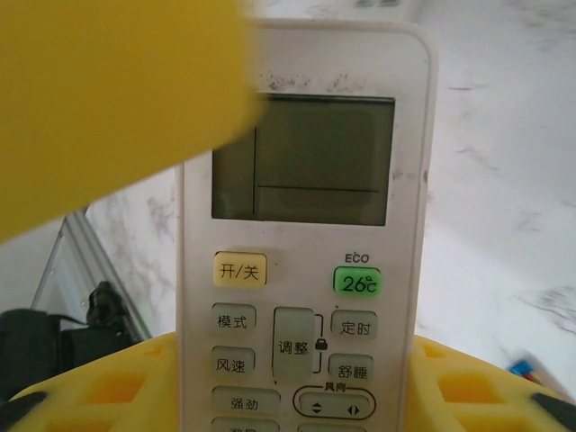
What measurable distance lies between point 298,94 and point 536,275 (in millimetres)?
173

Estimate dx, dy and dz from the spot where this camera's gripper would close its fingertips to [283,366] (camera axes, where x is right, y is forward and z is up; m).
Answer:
(-0.001, -0.015, 0.003)

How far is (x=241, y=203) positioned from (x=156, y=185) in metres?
0.392

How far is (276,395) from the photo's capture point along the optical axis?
0.259 feet

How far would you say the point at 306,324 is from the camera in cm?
7.7

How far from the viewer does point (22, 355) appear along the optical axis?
13.09 inches

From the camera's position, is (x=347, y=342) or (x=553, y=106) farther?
(x=553, y=106)

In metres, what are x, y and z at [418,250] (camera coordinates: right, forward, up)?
(0.028, 0.075, -0.007)

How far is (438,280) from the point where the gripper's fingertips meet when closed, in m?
0.147

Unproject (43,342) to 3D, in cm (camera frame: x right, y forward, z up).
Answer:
(-24.5, 35.2, -12.4)

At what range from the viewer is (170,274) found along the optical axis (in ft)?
1.274

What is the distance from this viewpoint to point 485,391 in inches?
2.78

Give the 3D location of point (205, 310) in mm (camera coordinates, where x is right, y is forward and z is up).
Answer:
(-18, 78, -20)

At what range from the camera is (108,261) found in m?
0.493

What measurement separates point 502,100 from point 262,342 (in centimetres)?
20.1

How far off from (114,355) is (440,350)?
0.242 ft

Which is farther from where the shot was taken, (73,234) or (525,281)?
(73,234)

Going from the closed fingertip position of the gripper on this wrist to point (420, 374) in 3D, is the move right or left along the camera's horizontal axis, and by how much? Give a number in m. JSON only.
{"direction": "right", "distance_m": 0.027}

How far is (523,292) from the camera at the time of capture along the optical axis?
0.182 metres

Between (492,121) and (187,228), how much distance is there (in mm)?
196

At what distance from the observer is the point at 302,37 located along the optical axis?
0.071m

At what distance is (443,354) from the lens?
0.079 meters

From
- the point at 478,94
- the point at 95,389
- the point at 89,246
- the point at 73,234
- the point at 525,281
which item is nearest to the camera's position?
the point at 95,389

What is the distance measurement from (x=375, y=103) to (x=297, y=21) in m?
0.023

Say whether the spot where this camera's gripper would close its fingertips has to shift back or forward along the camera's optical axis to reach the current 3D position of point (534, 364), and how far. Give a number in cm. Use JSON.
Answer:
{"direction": "forward", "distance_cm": 8.2}

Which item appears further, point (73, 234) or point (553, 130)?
point (73, 234)

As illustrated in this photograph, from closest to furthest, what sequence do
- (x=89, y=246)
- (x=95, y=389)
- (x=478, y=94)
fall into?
(x=95, y=389) < (x=478, y=94) < (x=89, y=246)
